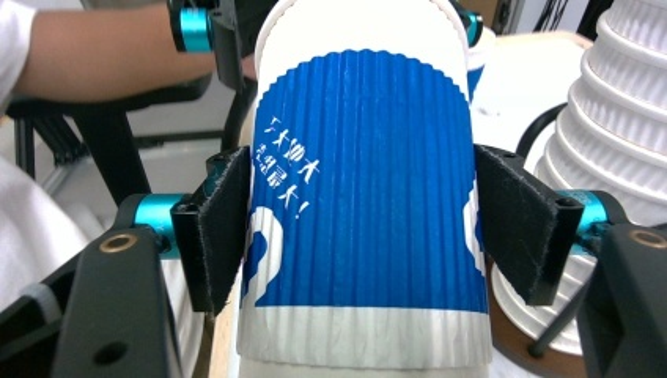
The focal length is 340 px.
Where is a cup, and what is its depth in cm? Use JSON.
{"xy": [365, 213], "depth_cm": 6.7}
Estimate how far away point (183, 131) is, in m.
1.582
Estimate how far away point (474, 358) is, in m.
0.065
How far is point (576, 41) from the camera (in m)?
0.552
